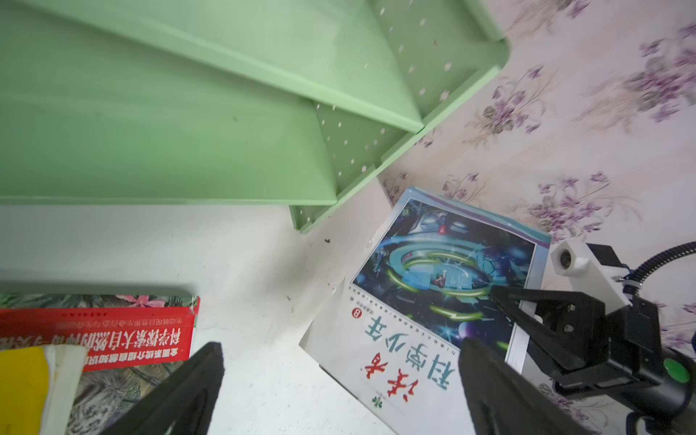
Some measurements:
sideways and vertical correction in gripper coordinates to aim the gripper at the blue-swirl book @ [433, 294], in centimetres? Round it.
10 cm to the right, 11 cm down
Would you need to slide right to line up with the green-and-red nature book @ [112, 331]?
no
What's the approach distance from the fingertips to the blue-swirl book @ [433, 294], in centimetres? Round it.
approx. 14 cm
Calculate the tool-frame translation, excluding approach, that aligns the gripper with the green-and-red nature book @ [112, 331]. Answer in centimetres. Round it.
22 cm to the left, 11 cm down
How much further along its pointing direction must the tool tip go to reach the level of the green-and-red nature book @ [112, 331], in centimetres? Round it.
approx. 10 cm
